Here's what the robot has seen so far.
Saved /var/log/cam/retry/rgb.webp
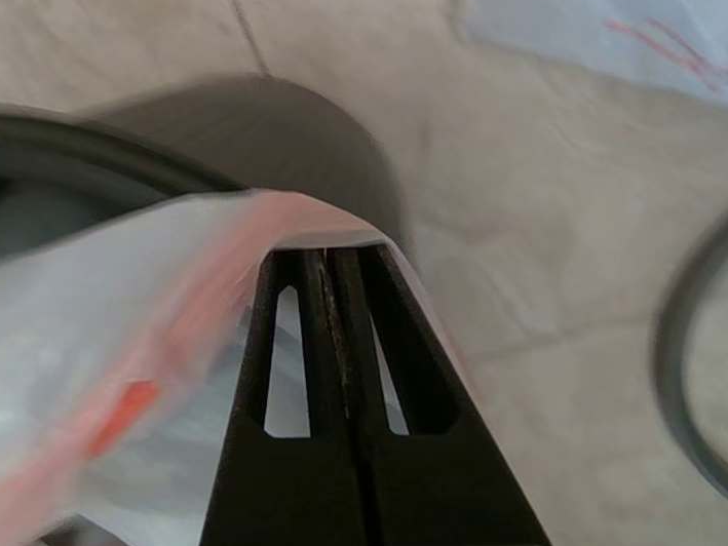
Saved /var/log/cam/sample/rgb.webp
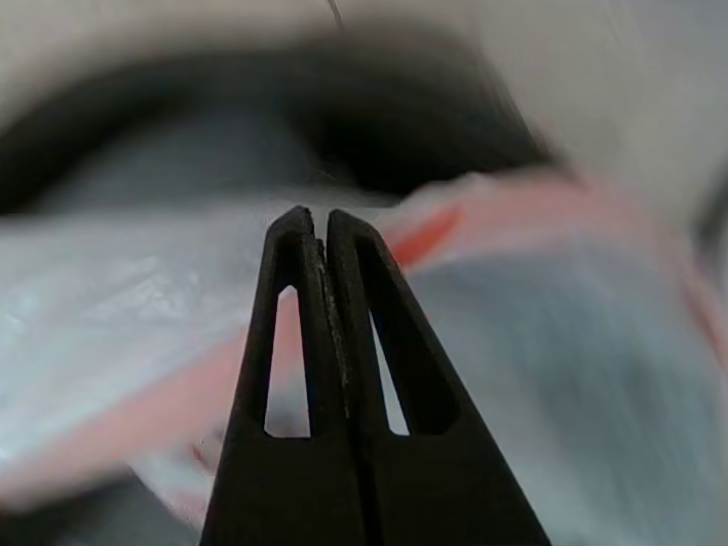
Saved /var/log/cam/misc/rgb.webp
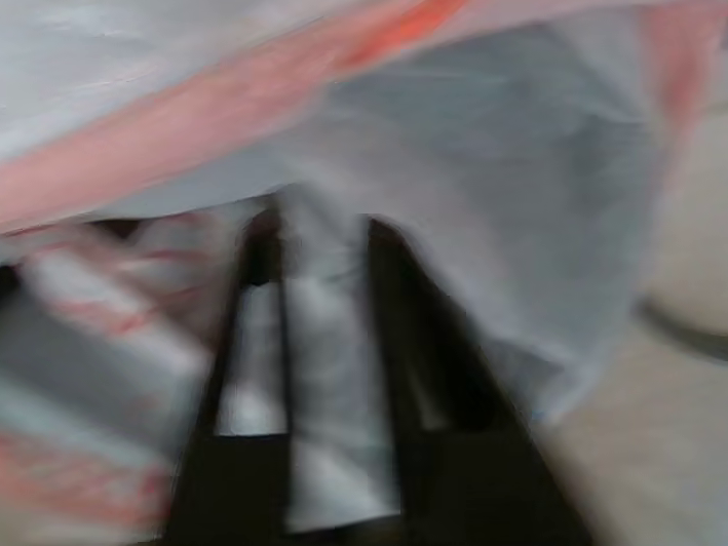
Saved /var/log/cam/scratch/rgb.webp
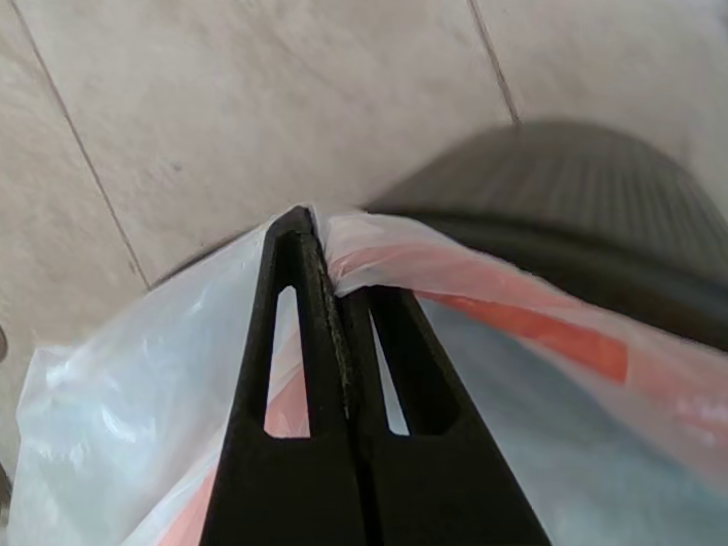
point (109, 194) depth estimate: 20.1in
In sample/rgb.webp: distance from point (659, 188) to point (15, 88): 18.0in
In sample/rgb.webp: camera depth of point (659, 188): 17.5in
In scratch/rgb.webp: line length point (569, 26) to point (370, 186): 5.9in
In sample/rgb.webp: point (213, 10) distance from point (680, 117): 11.8in
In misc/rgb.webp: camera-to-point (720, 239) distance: 19.3in
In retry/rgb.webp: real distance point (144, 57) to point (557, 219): 10.9in
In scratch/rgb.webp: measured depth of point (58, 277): 22.0in
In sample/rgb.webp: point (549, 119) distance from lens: 17.1in
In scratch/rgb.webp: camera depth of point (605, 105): 15.3in
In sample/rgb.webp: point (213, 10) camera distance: 16.7in
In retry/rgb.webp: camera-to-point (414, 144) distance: 16.2in
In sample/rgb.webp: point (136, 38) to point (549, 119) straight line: 11.1in
